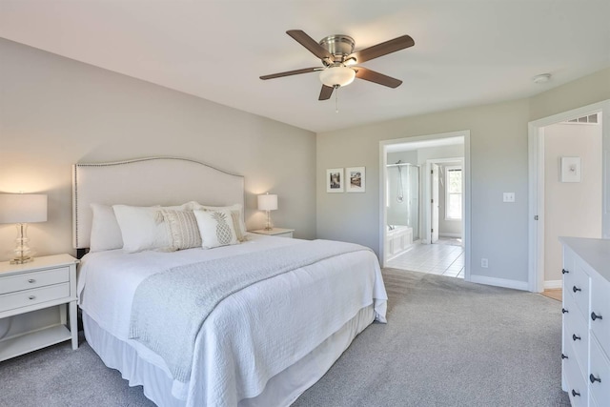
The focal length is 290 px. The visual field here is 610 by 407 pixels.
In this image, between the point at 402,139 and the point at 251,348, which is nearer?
the point at 251,348

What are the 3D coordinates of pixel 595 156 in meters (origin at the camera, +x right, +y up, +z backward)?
(3.58, 0.58, -3.59)

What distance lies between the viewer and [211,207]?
329 cm

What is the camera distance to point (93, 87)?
8.87ft

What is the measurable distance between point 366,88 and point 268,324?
8.83 feet

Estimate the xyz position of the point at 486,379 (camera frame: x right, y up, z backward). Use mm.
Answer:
(1184, -1150, -1896)

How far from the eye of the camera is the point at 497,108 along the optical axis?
3734 mm

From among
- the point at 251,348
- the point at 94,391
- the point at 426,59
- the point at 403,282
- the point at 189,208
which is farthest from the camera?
the point at 403,282

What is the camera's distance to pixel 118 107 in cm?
287

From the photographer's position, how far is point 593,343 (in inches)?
45.5

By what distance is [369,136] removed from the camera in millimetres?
4824

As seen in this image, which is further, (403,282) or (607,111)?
(403,282)

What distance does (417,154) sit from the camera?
23.6 ft

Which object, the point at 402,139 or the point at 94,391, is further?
the point at 402,139

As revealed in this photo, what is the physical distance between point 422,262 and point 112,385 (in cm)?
459

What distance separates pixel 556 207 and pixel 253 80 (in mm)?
3957

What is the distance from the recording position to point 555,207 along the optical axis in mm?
3643

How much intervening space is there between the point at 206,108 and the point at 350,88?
1775 millimetres

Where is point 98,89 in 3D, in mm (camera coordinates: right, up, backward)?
(-1941, 1076, -2734)

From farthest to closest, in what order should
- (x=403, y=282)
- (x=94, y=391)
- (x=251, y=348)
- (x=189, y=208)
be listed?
(x=403, y=282)
(x=189, y=208)
(x=94, y=391)
(x=251, y=348)

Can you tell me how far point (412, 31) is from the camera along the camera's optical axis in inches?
82.7

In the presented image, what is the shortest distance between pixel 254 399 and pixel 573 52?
3.49 meters

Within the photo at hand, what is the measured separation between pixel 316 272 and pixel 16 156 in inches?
100
